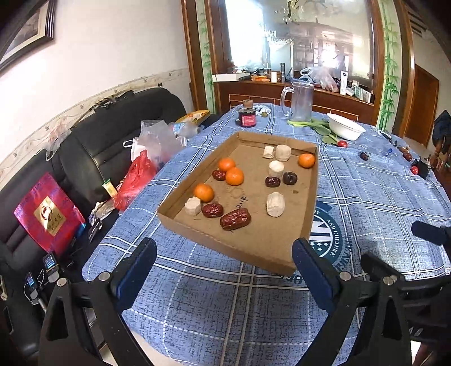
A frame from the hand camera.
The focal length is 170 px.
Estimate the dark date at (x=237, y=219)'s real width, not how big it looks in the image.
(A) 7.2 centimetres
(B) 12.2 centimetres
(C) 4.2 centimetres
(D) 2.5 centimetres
(D)

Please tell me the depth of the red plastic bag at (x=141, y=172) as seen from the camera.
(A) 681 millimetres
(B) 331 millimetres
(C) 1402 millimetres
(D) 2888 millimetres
(A)

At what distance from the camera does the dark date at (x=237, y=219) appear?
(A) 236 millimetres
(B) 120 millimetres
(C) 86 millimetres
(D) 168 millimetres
(A)

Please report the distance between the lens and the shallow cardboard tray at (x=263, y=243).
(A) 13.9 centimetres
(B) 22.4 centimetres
(B)

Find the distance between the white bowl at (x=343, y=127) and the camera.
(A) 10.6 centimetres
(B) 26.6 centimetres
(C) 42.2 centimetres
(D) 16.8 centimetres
(C)

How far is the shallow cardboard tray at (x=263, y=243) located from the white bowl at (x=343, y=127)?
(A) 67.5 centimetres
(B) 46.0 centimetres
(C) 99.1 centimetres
(B)

